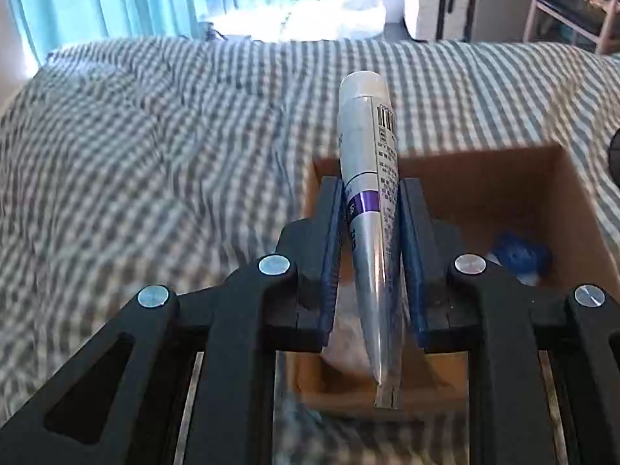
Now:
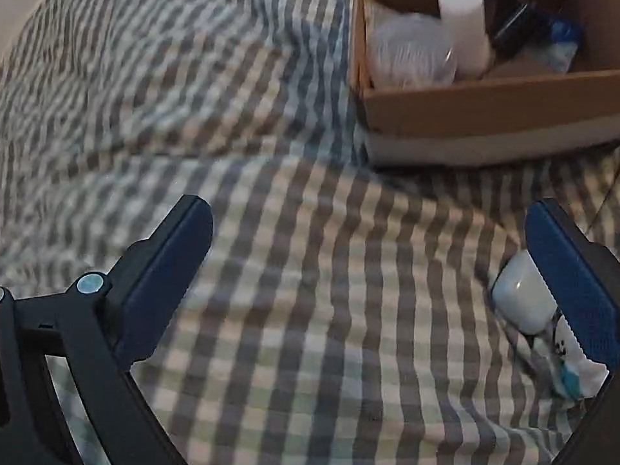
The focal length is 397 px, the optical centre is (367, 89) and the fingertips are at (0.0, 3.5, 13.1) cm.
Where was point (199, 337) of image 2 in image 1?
out of view
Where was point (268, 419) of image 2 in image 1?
out of view
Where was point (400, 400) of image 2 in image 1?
out of view
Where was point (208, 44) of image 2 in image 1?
[150, 276]
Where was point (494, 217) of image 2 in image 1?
[434, 455]
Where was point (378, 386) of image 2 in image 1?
out of view
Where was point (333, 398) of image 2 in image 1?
out of view
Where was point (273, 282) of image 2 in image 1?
out of view
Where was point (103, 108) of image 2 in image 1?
[52, 327]
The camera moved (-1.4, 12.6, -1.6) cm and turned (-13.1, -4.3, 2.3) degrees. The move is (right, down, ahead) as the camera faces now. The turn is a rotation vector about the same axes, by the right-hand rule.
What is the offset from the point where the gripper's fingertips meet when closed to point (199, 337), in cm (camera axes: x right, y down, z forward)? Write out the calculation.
Same point in image 1: out of view, so can't triangulate
Estimated depth ≈ 13.2 cm
Right of the camera ≈ -7.0 cm
Down from the camera ≈ 10.4 cm
From the fingertips = (right, down, depth) - fingertips = (-7.0, 10.4, 13.2) - (0.0, 3.5, 13.1) = (-7.0, 6.9, 0.1) cm
Between the fingers? no
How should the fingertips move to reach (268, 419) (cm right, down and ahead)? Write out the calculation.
Same point in image 1: out of view, so can't triangulate
Estimated depth ≈ 11.4 cm
Right of the camera ≈ -4.0 cm
Down from the camera ≈ 13.2 cm
From the fingertips = (right, down, depth) - fingertips = (-4.0, 13.2, 11.4) - (0.0, 3.5, 13.1) = (-4.0, 9.7, -1.7) cm
Between the fingers? no
